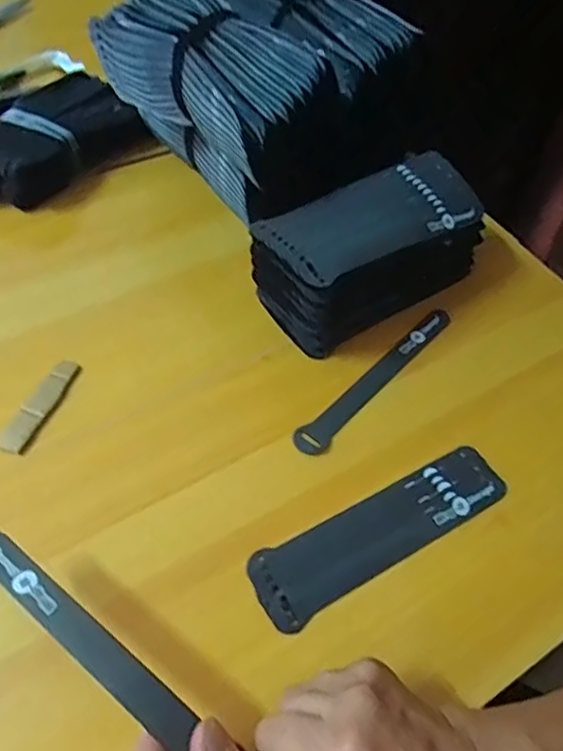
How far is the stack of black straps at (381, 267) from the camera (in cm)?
51.2
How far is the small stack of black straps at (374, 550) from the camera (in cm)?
41.5
